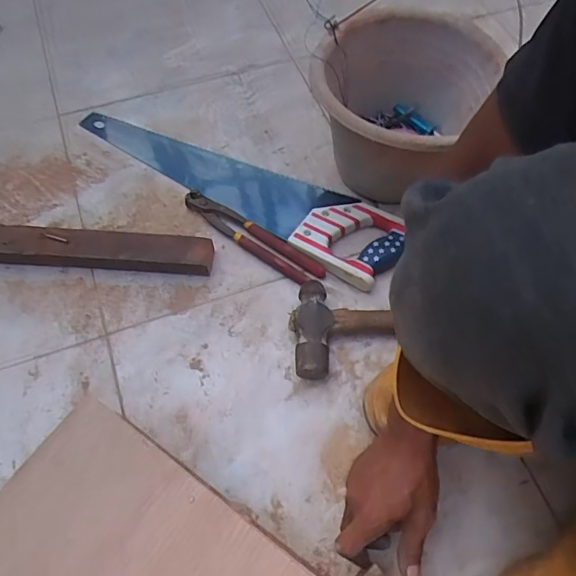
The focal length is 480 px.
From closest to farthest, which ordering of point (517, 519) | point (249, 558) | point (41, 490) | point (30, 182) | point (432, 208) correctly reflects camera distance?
point (432, 208)
point (249, 558)
point (41, 490)
point (517, 519)
point (30, 182)

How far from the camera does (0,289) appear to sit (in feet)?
2.021

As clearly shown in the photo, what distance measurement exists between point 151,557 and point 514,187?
40.6cm

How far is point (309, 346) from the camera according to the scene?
0.544 meters

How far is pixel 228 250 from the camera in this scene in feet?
2.106

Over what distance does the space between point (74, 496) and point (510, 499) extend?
0.437m

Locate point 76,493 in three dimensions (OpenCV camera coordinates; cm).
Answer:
(-19.5, 19.0, 43.8)

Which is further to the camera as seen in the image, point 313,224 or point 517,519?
point 313,224

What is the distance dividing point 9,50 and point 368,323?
30.50 inches

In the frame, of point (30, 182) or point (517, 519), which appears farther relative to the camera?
point (30, 182)

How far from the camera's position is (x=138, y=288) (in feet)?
2.017

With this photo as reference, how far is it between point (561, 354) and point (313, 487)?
40.7 centimetres

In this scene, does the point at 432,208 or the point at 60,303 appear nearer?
the point at 432,208

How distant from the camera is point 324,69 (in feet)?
1.848

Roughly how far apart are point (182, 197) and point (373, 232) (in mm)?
277

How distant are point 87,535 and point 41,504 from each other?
0.057 metres

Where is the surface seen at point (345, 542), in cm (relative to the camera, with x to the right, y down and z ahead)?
(5.2, 23.0, 43.0)

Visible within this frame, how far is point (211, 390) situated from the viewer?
0.556 meters

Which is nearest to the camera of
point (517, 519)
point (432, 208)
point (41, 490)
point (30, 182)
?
point (432, 208)

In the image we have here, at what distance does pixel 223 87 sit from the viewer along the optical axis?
31.36 inches

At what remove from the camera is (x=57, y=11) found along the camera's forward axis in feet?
2.827

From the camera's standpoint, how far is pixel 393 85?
2.143 feet

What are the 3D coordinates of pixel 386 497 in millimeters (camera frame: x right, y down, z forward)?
(88, 187, 425)
